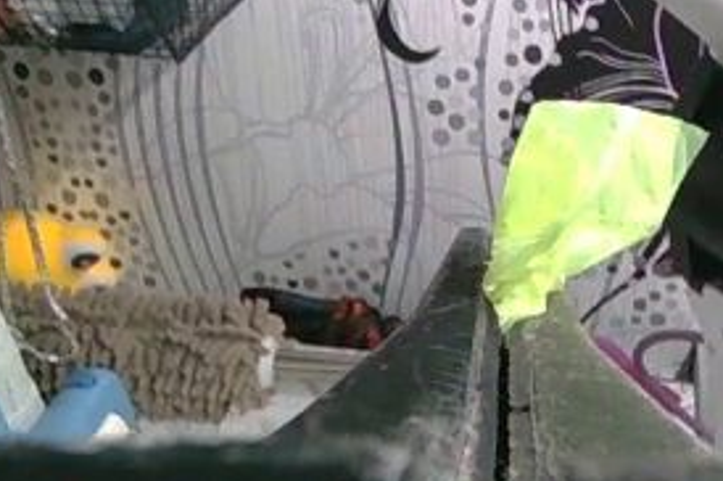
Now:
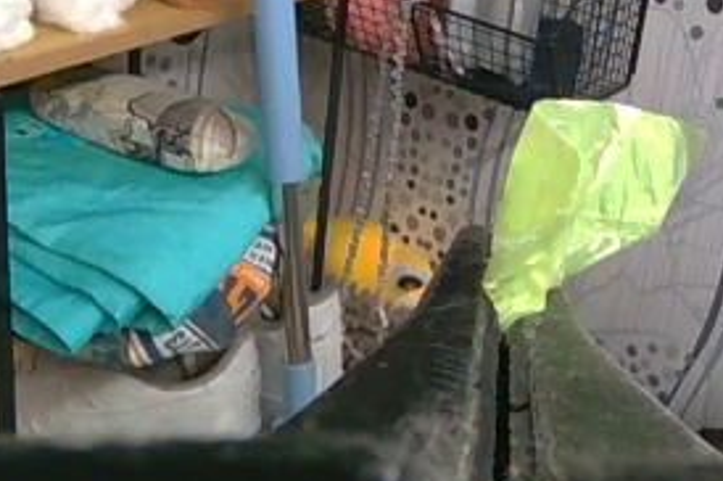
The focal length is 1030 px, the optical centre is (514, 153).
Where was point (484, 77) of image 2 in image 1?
[82, 32]
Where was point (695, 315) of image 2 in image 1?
[383, 201]
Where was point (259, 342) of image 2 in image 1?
out of view
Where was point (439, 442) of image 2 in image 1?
on the gripper
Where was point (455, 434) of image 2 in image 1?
on the gripper
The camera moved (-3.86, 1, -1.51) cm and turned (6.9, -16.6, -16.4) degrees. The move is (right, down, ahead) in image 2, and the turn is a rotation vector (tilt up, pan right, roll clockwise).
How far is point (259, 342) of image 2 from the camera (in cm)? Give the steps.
Same point in image 1: out of view, so can't triangulate
Depth by eye ≈ 71.4 cm
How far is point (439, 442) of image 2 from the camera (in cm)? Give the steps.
Same point in image 1: it moves with the camera, so can't triangulate
Depth by eye ≈ 7.8 cm
